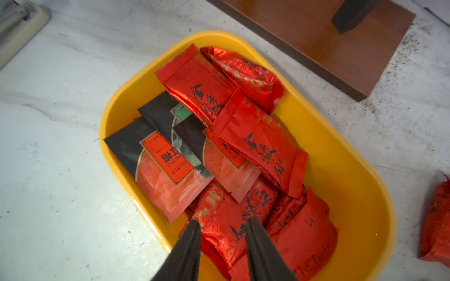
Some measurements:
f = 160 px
The red tea bag at pixel (196, 83): nearer than 200 mm to the end effector's fingertips? (yes/no) Answer: Yes.
Does the red foil pouch at pixel (258, 82) lie on the left-hand or right-hand side of the gripper? Answer: Right.
In the wrist camera image, does the gripper need to move up or down to point straight at the red foil pouch at pixel (258, 82)? Answer: Up.
how much further does the gripper need to advance to be level with the red packet at pixel (221, 215)
Report lengths in millimetres. Roughly is fine. Answer: 32 mm.
How much do the fingers need to go left or right to get in line with the red packet at pixel (221, 215), in millimetres? Roughly is fine. Answer: 2 mm to the left.
